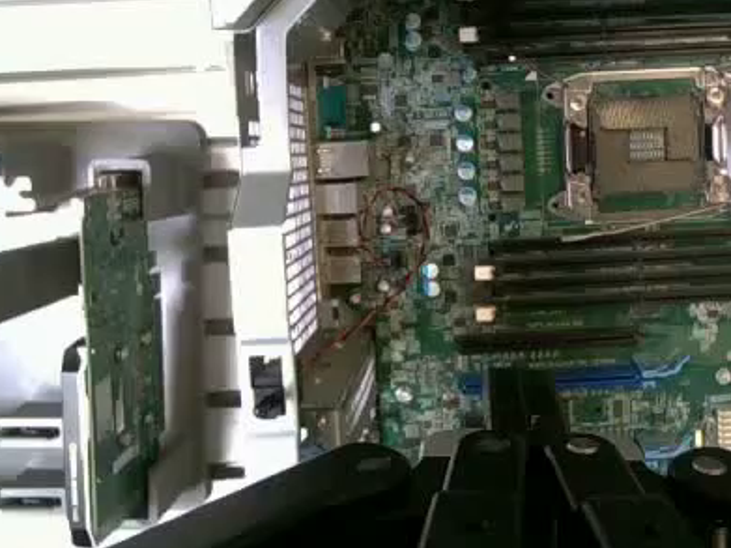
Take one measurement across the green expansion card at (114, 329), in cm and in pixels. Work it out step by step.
Real size ≈ 16.2 cm
Opposite edges: (114, 174), (114, 528)
Size in pixels = 528 − 174 = 354 px
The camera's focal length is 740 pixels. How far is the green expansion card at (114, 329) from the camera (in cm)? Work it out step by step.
Depth = focal length × real size ÷ size in pixels = 740 × 16.2 ÷ 354 = 33.9 cm
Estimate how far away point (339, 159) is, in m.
0.345
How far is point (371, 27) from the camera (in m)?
0.372
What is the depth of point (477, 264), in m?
0.365
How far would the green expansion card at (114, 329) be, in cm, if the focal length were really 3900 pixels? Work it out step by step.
Depth = focal length × real size ÷ size in pixels = 3900 × 16.2 ÷ 354 = 178.5 cm
